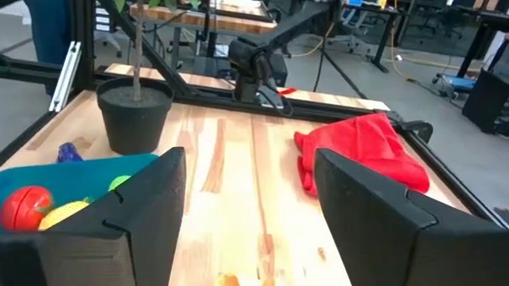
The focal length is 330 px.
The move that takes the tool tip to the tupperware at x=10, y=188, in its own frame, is 25.3 cm to the left, 15.8 cm down and 21.0 cm forward.
